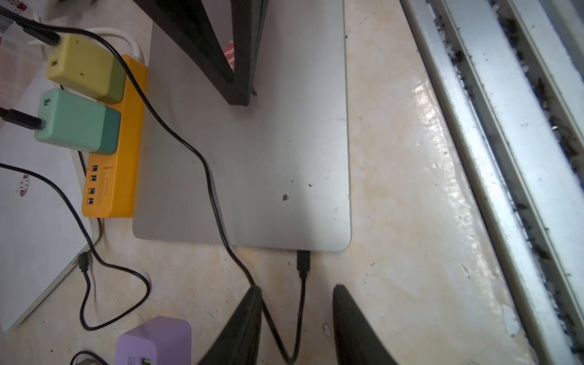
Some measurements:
Q1. Before grasping the orange power strip at x=112, y=170, does the gripper need to go left?
[A] No [B] Yes
A1. [B] Yes

Q2. Shift needed to aim at the green adapter at x=80, y=124, excluding any forward motion?
[A] left: 0.18 metres, down: 0.05 metres [B] right: 0.18 metres, down: 0.05 metres [C] left: 0.18 metres, up: 0.05 metres [D] right: 0.18 metres, up: 0.05 metres
A2. [C] left: 0.18 metres, up: 0.05 metres

Q3. Distance from the jaw tips to the orange power strip at x=112, y=170 along the approach axis?
[A] 0.23 metres [B] 0.12 metres
A3. [B] 0.12 metres

